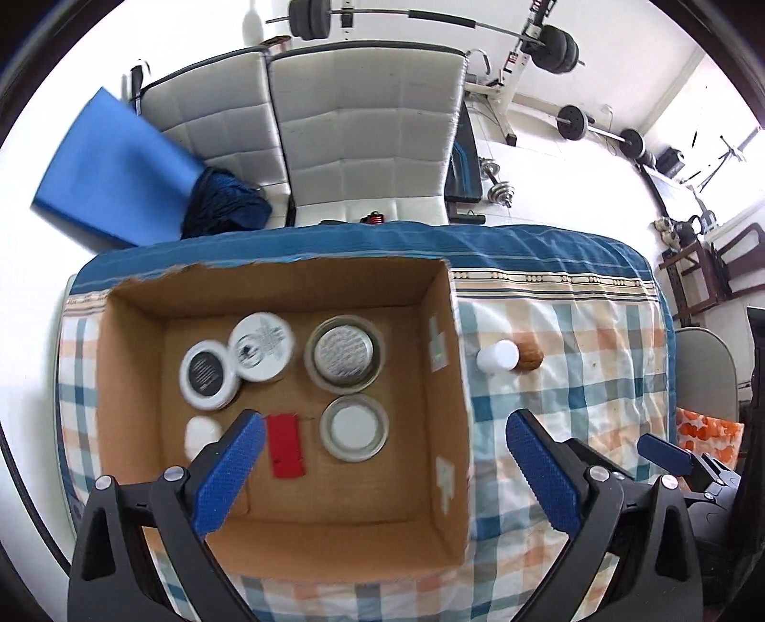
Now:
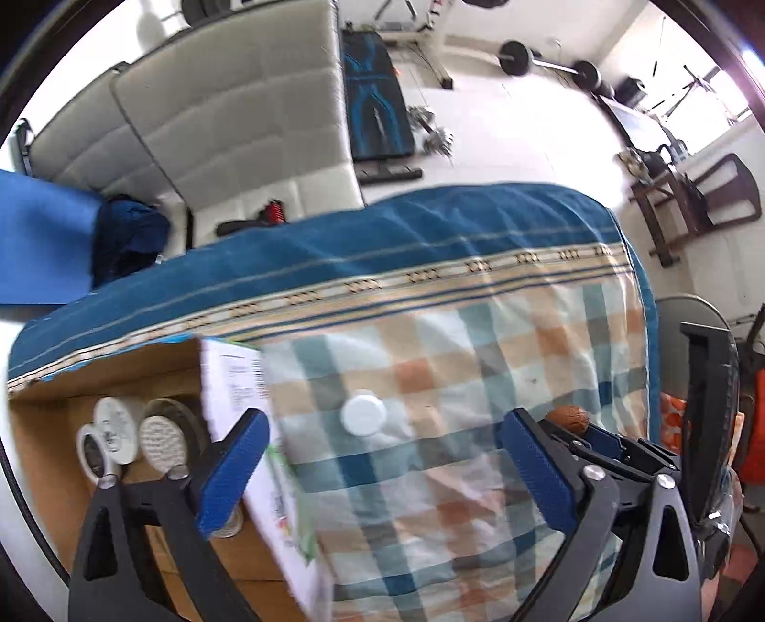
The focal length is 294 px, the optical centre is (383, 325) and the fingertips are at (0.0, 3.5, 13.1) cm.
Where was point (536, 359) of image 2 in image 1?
[596, 349]
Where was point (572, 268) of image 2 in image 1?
[620, 291]
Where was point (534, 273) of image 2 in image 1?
[598, 290]
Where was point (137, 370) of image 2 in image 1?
[325, 291]
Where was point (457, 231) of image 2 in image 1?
[555, 254]
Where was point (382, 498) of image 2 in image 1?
[493, 435]
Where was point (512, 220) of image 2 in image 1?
[586, 254]
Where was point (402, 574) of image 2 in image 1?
[492, 516]
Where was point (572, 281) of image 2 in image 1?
[620, 300]
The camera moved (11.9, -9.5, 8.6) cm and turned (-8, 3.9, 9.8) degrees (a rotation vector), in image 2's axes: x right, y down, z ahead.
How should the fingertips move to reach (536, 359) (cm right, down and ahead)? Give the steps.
In image 1: (596, 349)
Lens distortion: too large to triangulate
Estimated depth ≈ 25.5 cm
Right of the camera ≈ 14.8 cm
Down from the camera ≈ 3.3 cm
From the fingertips = (right, down, depth) - fingertips = (14.8, 3.3, 25.5) - (0.0, 3.5, 13.1) = (14.8, -0.2, 12.4) cm
Between the fingers? no
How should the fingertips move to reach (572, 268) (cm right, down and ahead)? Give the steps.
In image 1: (620, 291)
Lens distortion: too large to triangulate
Estimated depth ≈ 25.1 cm
Right of the camera ≈ 19.3 cm
Down from the camera ≈ -5.8 cm
From the fingertips = (right, down, depth) - fingertips = (19.3, -5.8, 25.1) - (0.0, 3.5, 13.1) = (19.3, -9.3, 12.0) cm
Between the fingers? no
